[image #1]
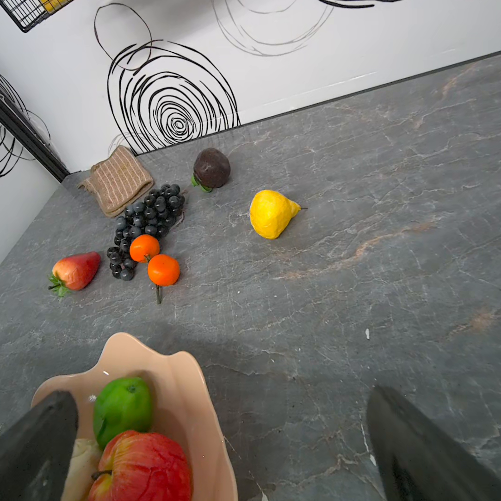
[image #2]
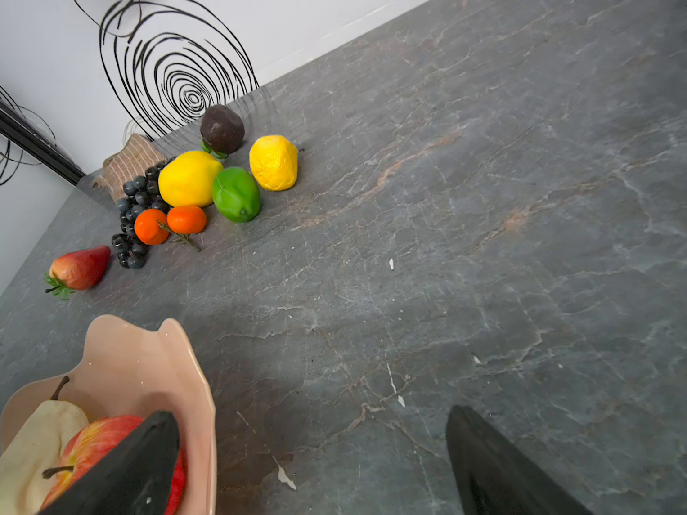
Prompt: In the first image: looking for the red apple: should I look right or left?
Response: left

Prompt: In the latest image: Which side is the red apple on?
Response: left

